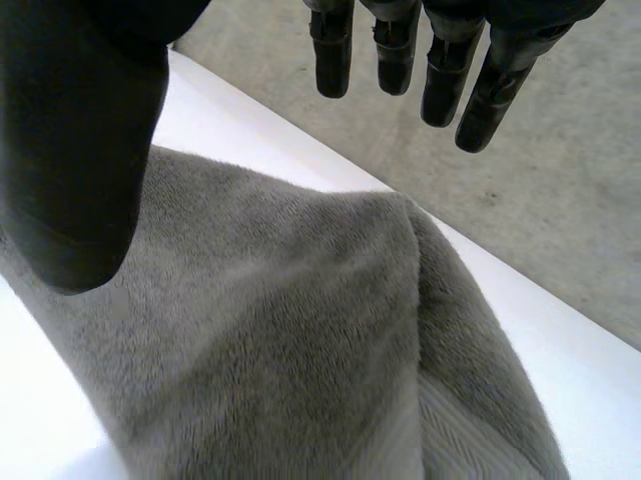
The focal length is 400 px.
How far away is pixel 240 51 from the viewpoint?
82.8 centimetres

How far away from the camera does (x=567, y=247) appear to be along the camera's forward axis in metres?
0.561

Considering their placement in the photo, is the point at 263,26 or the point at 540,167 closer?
the point at 540,167

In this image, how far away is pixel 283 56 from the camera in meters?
0.770

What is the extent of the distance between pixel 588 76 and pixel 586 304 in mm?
313

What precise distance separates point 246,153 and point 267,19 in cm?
36.9

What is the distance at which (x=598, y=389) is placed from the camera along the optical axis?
43.8 centimetres

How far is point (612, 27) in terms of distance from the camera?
49.3 centimetres

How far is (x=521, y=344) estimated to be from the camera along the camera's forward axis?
45.7cm

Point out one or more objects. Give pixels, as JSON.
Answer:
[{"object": "towel", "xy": [281, 331]}]

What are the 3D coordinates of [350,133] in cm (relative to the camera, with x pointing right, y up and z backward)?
(6.0, 18.8, -71.9)

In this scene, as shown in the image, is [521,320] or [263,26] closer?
[521,320]

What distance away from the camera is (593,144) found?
20.62 inches

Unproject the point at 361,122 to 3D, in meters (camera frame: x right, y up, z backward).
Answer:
(0.079, 0.204, -0.704)

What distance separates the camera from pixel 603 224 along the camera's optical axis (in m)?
0.533

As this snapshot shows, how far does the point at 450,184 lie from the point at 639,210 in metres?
0.247

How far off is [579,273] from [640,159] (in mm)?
167
